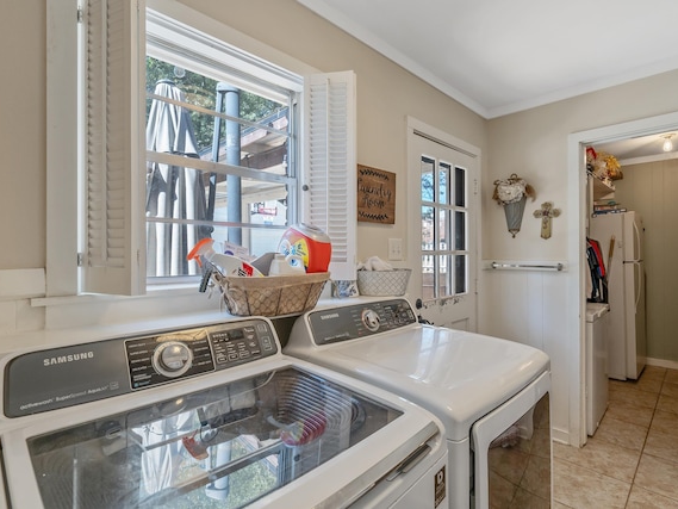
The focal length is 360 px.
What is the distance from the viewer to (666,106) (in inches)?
84.7

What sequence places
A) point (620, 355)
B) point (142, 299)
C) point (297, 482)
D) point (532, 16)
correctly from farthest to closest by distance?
point (620, 355) → point (532, 16) → point (142, 299) → point (297, 482)

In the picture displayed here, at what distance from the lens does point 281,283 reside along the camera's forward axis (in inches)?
44.5

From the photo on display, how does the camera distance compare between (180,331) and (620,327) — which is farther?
(620,327)

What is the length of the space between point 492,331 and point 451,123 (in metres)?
1.69

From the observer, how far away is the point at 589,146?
8.68 ft

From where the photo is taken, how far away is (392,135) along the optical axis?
6.66 ft

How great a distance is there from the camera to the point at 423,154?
228 cm

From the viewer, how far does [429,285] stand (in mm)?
2335

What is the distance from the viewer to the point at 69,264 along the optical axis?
1.03 metres

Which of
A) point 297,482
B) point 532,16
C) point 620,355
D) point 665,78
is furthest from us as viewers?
point 620,355

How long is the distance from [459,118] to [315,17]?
1.39 m

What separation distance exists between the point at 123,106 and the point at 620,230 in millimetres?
4275

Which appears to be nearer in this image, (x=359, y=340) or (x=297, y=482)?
(x=297, y=482)

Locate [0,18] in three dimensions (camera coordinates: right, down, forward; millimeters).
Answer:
(-874, -611, 946)

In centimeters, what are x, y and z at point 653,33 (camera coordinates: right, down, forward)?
(168, -118, 185)

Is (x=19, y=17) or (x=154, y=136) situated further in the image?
(x=154, y=136)

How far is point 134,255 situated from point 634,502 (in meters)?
2.68

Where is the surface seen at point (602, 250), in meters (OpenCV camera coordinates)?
(2.74, -0.04, 3.62)

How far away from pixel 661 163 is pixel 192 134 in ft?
15.9

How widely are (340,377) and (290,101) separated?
1279 millimetres

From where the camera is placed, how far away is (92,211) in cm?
103

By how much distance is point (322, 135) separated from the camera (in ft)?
5.24
